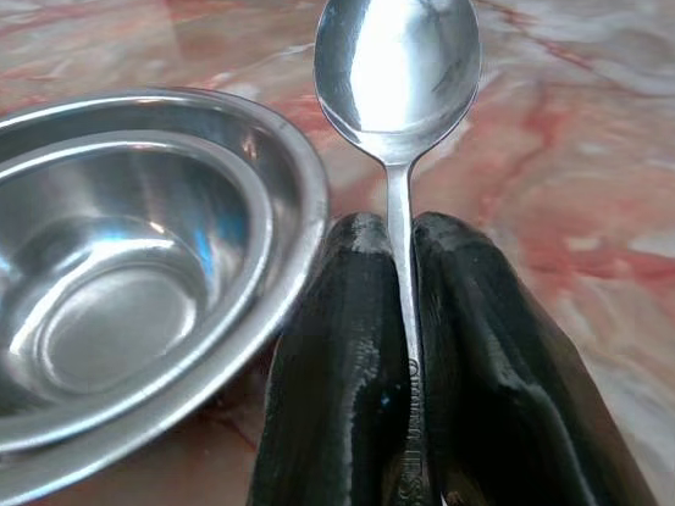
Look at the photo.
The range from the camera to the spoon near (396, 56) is 4.9 inches.
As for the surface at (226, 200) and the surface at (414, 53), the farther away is the surface at (226, 200).
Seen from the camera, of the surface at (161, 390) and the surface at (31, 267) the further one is the surface at (31, 267).
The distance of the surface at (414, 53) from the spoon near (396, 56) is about 0.2 inches.
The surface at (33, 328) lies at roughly 5.9 inches from the camera.
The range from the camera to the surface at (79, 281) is 6.3 inches.
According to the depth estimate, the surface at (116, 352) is 5.6 inches from the camera.
